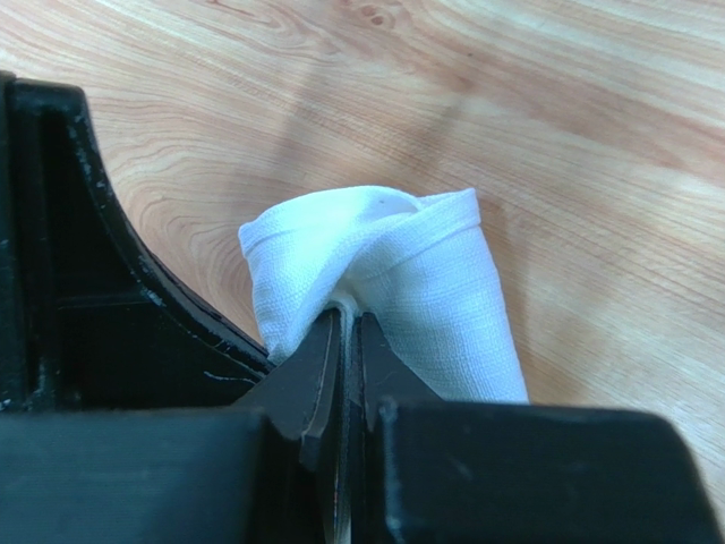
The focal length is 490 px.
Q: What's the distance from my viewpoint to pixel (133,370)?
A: About 10.5 centimetres.
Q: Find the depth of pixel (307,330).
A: About 13.3 centimetres.
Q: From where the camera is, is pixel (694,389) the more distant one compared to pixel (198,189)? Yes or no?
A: No.
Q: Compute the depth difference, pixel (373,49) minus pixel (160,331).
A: About 5.9 centimetres.
